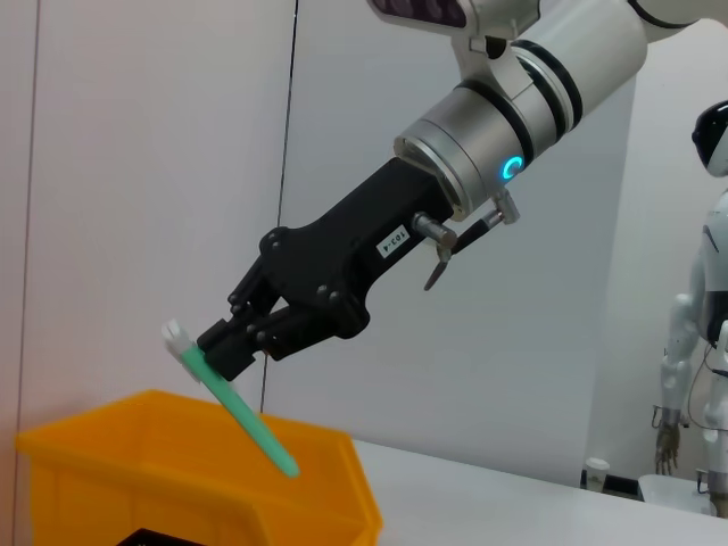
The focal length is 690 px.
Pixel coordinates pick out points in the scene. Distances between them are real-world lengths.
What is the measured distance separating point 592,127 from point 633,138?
183.8cm

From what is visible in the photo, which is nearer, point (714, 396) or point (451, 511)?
point (451, 511)

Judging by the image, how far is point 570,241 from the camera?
78.1 cm

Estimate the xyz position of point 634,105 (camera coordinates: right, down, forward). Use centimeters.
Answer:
(96.2, -59.3, 242.2)

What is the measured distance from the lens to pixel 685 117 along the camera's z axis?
2384 mm

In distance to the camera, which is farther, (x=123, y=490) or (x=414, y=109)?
(x=414, y=109)

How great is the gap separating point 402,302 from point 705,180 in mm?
1951

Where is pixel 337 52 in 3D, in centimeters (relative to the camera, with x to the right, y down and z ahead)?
(-2.3, -26.9, 83.6)

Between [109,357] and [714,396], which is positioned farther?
[714,396]

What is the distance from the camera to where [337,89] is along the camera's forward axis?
83.9cm

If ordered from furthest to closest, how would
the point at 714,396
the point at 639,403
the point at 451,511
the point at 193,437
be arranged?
1. the point at 639,403
2. the point at 714,396
3. the point at 451,511
4. the point at 193,437

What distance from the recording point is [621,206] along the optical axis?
2.46 metres

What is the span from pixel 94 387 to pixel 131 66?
0.27 metres

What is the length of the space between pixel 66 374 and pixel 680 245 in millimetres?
2310

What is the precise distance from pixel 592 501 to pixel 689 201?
6.427 ft

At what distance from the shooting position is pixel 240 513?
39.8 cm

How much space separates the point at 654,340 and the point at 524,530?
2.02m

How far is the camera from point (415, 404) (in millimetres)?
838

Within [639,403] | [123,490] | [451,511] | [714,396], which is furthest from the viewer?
[639,403]

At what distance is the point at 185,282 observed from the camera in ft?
2.28

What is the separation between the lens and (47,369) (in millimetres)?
531

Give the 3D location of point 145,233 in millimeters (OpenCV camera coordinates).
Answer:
(-189, -38, 622)

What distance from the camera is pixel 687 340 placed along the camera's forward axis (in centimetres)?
215.7
